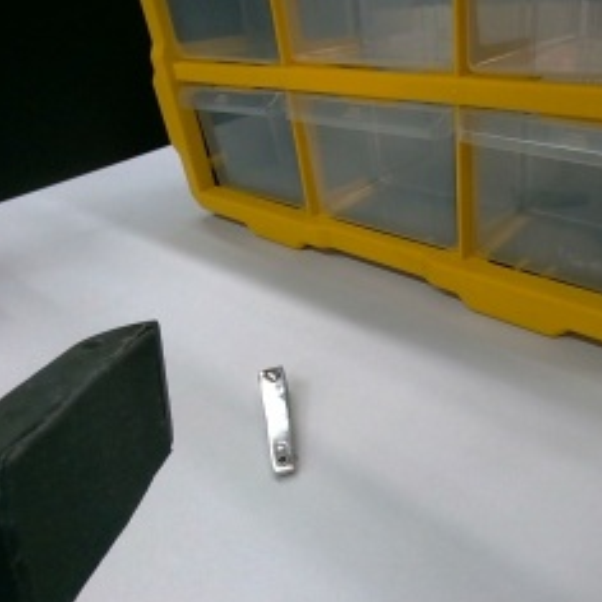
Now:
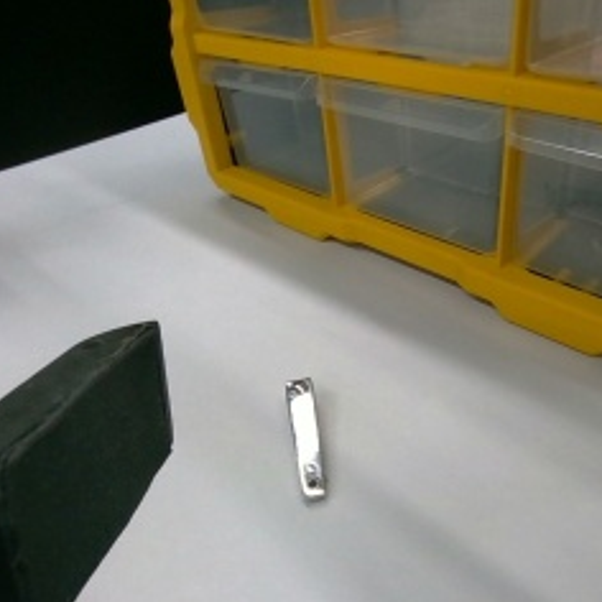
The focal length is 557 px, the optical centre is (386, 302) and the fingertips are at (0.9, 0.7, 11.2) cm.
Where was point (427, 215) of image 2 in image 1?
[397, 219]
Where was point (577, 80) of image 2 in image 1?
[516, 77]
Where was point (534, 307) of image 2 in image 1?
[496, 294]
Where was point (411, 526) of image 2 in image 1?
[376, 494]
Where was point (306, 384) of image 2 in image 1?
[278, 373]
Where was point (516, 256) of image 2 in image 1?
[477, 248]
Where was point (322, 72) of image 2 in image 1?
[290, 88]
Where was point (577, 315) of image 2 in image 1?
[536, 298]
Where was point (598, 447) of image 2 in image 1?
[555, 416]
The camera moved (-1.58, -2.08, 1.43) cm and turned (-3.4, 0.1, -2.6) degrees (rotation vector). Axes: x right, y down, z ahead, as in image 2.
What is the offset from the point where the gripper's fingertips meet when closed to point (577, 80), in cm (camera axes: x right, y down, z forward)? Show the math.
In image 1: (516, 77)
Lens distortion: small
With the camera's turn undone = (516, 77) rotated by (3.4, -0.1, 2.6) degrees = (529, 44)
Shift in x = 529 - 577 = -48 px
Pixels from centre = 529 - 386 = 143 px
Depth = (focal length × move right - pixels from centre × move ahead) / shift = (557 × (-1.58) - 143 × 1.43) / (-48) = (-880.06 - 204.49) / (-48) = -1084.55 / (-48) = 22.6 cm
Right of the camera ≈ 7.8 cm
Down from the camera ≈ -9.1 cm
Offset = (right, down, depth) - fingertips = (7.8, -9.1, 22.6) - (0.9, 0.7, 11.2) = (6.9, -9.8, 11.4) cm
Between the fingers? no
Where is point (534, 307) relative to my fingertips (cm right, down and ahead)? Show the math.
In image 1: (496, 294)
Lens distortion: small
With the camera's turn undone = (496, 294) rotated by (3.4, -0.1, 2.6) degrees = (496, 266)
Shift in y = 266 - 307 = -41 px
Pixels from centre = 266 - 302 = -36 px
Depth = (focal length × move down - pixels from centre × move ahead) / shift = (557 × (-2.08) - (-36) × 1.43) / (-41) = (-1158.56 - (-51.48)) / (-41) = -1107.08 / (-41) = 27.0 cm
Right of the camera = (x - centre x) × depth / focal length = (534 - 386) × 27.0 / 557 = 7.2 cm
Down from the camera = (y - centre y) × depth / focal length = (307 - 302) × 27.0 / 557 = 0.2 cm
Offset = (right, down, depth) - fingertips = (7.2, 0.2, 27.0) - (0.9, 0.7, 11.2) = (6.3, -0.5, 15.8) cm
Between the fingers? no
